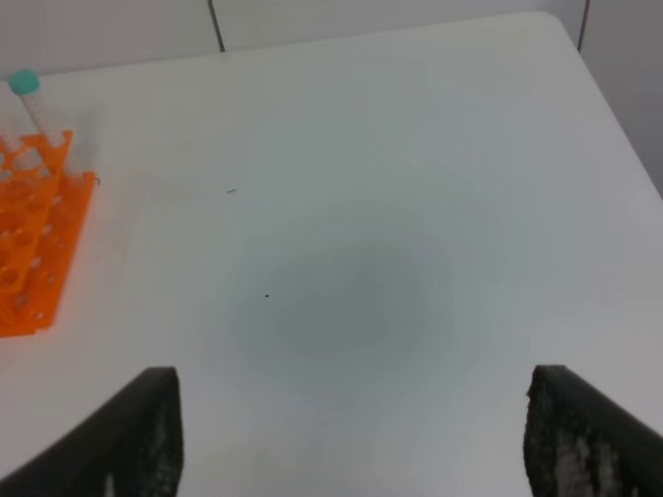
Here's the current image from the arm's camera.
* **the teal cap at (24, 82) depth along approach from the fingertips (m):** 0.38
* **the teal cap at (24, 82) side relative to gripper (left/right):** left
